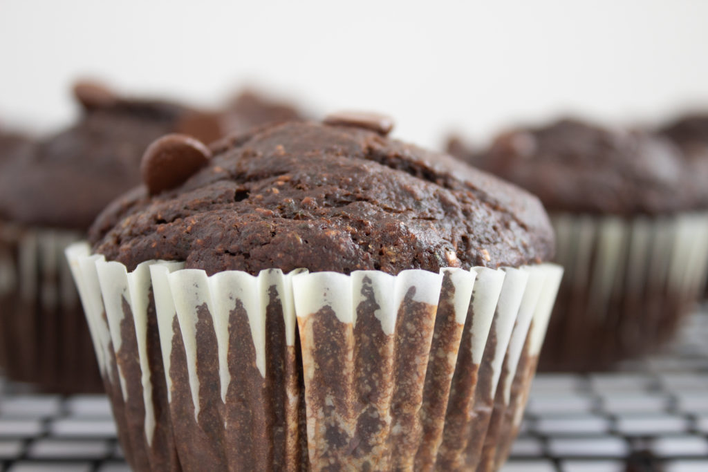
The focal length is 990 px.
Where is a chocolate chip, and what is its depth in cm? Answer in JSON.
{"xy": [361, 121], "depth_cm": 14.5}
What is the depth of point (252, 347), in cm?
12.6
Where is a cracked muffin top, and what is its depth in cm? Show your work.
Position in the image: (319, 206)
Edge pixels: (114, 203), (542, 210)
Size in pixels = √((542 − 114)² + (210 − 203)²) = 428 px
True size ≈ 5.8 cm
Depth = focal length × true size ÷ size in pixels = 990 × 5.8 ÷ 428 = 13.4 cm
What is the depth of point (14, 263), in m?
0.188
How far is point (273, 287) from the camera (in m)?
0.124
